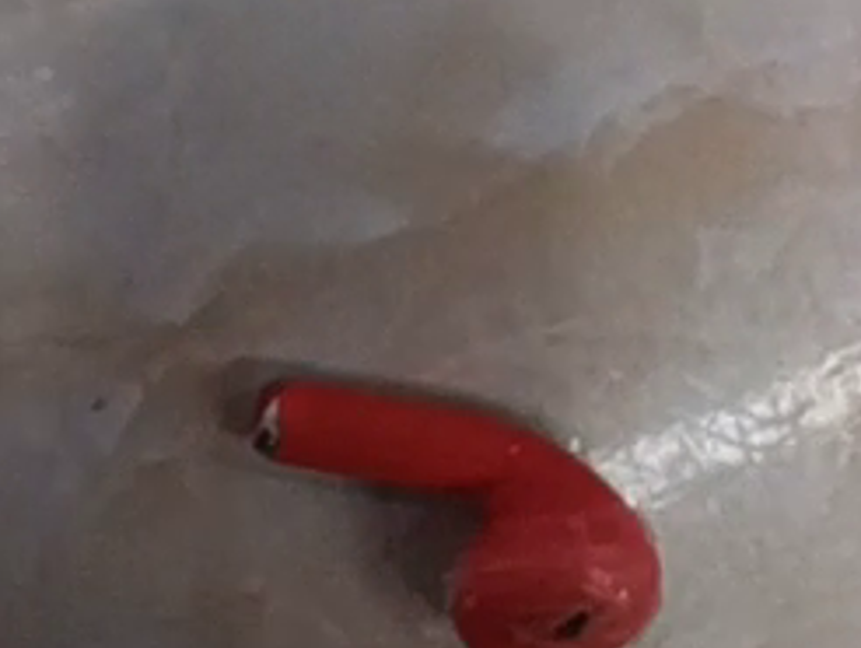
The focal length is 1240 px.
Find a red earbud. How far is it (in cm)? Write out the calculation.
Pixel: (558, 583)
Endpoints: (349, 386), (622, 647)
Apparent size = sqrt((622 - 349)^2 + (647 - 386)^2) = 378 px
Real size ≈ 2.9 cm
Depth = focal length * real size / apparent size = 1240 * 2.9 / 378 = 9.5 cm
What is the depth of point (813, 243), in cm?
10.0
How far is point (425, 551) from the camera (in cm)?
9.5
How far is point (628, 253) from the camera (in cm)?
9.6
